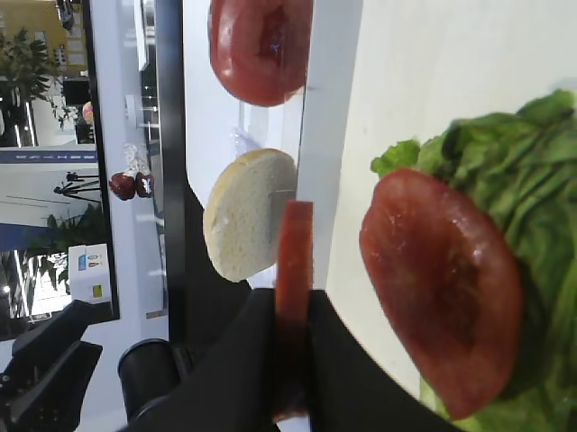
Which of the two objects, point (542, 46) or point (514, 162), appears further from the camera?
point (542, 46)

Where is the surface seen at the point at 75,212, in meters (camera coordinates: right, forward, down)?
(-2.292, 4.713, 0.111)

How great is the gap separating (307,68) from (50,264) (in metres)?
5.180

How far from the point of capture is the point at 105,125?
1.415 metres

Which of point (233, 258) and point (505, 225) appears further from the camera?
point (233, 258)

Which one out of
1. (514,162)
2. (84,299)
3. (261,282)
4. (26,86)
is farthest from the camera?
(26,86)

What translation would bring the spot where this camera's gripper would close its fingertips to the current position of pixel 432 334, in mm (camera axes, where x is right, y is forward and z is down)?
(44, 17, 8)

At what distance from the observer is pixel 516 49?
15.0 cm

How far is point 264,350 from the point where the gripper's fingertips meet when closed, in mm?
32

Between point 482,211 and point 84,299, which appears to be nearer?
point 482,211

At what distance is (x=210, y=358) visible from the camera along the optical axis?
3.29 inches

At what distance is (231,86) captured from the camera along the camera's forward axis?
265 millimetres

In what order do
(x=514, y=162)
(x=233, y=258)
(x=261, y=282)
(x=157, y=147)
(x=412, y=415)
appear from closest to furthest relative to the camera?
(x=412, y=415) < (x=514, y=162) < (x=233, y=258) < (x=261, y=282) < (x=157, y=147)

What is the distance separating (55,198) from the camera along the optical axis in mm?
4666

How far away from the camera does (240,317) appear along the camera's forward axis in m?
0.100

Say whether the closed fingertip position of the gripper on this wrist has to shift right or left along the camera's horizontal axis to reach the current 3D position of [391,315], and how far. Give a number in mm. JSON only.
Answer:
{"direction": "right", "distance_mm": 36}

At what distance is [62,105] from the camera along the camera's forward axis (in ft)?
15.534

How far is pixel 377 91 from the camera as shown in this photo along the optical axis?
0.732 feet

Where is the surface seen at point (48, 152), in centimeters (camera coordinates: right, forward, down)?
(-254.3, 465.2, -52.4)

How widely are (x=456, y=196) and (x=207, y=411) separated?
92 mm

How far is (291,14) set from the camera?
248 mm

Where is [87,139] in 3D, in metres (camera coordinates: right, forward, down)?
(-2.206, 4.796, -0.678)

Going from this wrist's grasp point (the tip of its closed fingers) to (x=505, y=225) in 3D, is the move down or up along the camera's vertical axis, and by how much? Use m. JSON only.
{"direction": "up", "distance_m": 0.027}

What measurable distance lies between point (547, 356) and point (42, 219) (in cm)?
526.3

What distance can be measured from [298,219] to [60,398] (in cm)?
34.4

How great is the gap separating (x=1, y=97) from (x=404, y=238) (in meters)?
5.504

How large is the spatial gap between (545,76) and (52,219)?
17.134ft
